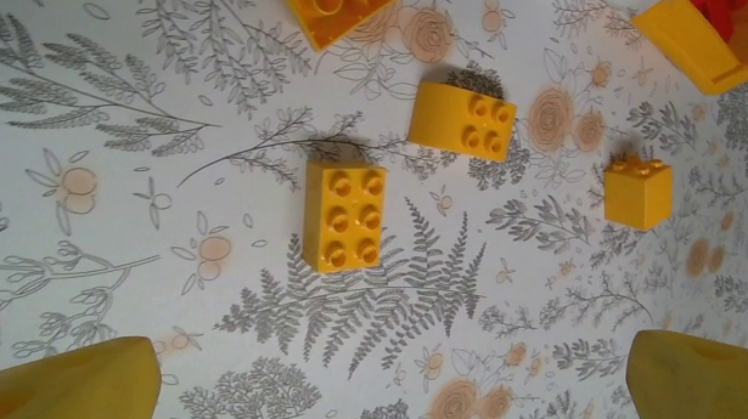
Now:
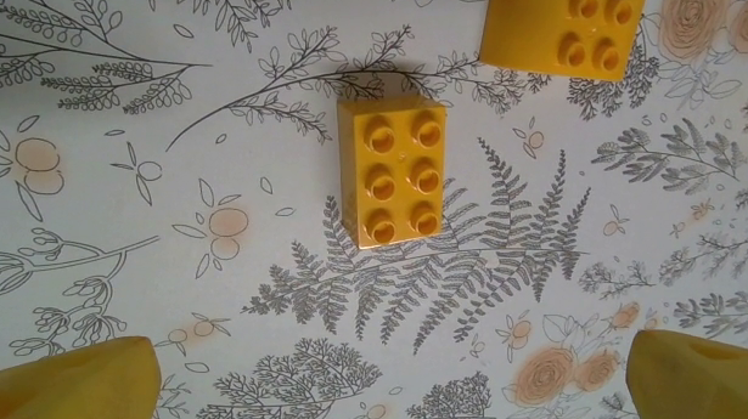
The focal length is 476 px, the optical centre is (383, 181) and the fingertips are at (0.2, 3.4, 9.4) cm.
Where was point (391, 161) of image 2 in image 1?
[347, 205]
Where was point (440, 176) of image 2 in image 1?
[380, 220]
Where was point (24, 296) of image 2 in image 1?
[37, 301]
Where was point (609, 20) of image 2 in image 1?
[494, 119]
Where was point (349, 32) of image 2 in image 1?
[320, 112]
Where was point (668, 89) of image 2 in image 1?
[536, 172]
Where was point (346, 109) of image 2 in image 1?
[315, 166]
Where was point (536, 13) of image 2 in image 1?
[447, 111]
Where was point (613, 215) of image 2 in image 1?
[503, 266]
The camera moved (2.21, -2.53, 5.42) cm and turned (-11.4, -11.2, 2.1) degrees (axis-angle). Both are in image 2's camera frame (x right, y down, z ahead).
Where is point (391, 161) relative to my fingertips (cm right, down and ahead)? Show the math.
In image 1: (347, 205)
Lens distortion: small
With the camera's turn undone = (347, 205) rotated by (11.4, 11.2, -2.1) degrees = (440, 109)
Parallax in y = 109 − 161 = -52 px
Pixels from centre = 109 − 181 = -72 px
Depth = (focal length × move down − pixels from centre × move ahead) ÷ parallax = (476 × (-2.53) − (-72) × 5.42) ÷ (-52) = (-1204.28 − (-390.24)) ÷ (-52) = -814.04 ÷ (-52) = 15.7 cm
Right of the camera = (x − centre x) × depth ÷ focal length = (391 − 383) × 15.7 ÷ 476 = 0.3 cm
Down from the camera = (y − centre y) × depth ÷ focal length = (161 − 181) × 15.7 ÷ 476 = -0.7 cm
From the fingertips = (right, down, depth) − fingertips = (0.3, -0.7, 15.7) − (0.2, 3.4, 9.4) = (0.1, -4.1, 6.3) cm
Between the fingers? no
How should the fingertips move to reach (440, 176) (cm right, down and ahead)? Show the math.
In image 1: (380, 220)
Lens distortion: small
With the camera's turn undone = (380, 220) rotated by (11.4, 11.2, -2.1) degrees = (474, 123)
Parallax in y = 123 − 176 = -53 px
Pixels from centre = 123 − 181 = -58 px
Depth = (focal length × move down − pixels from centre × move ahead) ÷ parallax = (476 × (-2.53) − (-58) × 5.42) ÷ (-53) = (-1204.28 − (-314.36)) ÷ (-53) = -889.92 ÷ (-53) = 16.8 cm
Right of the camera = (x − centre x) × depth ÷ focal length = (440 − 383) × 16.8 ÷ 476 = 2.0 cm
Down from the camera = (y − centre y) × depth ÷ focal length = (176 − 181) × 16.8 ÷ 476 = -0.2 cm
From the fingertips = (right, down, depth) − fingertips = (2.0, -0.2, 16.8) − (0.2, 3.4, 9.4) = (1.8, -3.6, 7.4) cm
Between the fingers? no
